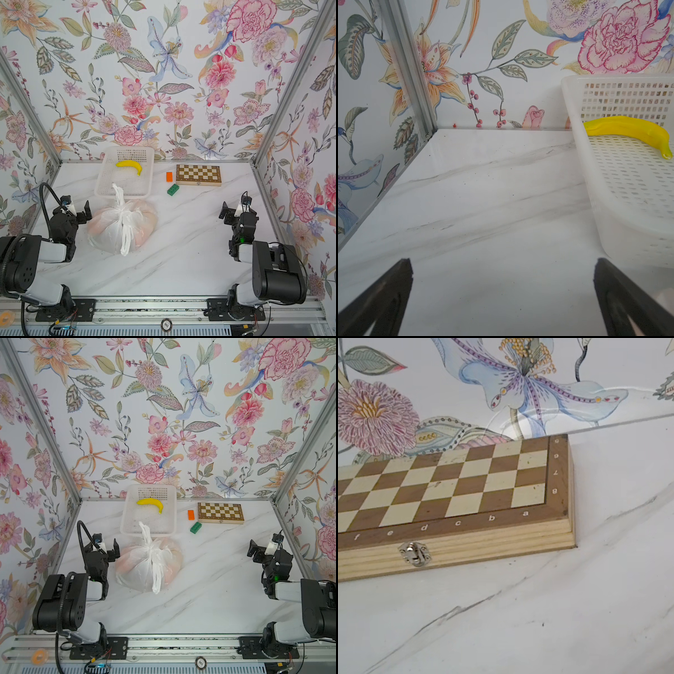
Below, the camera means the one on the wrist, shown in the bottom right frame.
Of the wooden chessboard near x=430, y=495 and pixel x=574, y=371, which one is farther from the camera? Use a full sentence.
From the camera's viewpoint, the farther of pixel x=574, y=371 and the wooden chessboard near x=430, y=495 is pixel x=574, y=371.
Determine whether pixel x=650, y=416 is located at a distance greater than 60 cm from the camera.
No
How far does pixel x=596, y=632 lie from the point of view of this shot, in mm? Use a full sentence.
Relative to the camera, pixel x=596, y=632 sits at a depth of 238 mm.
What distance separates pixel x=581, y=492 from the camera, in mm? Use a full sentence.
Relative to the camera, pixel x=581, y=492 sits at a depth of 353 mm.
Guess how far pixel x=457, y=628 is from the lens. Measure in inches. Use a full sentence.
Pixel x=457, y=628 is at a depth of 11 in.
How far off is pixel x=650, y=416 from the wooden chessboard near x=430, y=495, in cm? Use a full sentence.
The distance of the wooden chessboard near x=430, y=495 from pixel x=650, y=416 is about 29 cm.
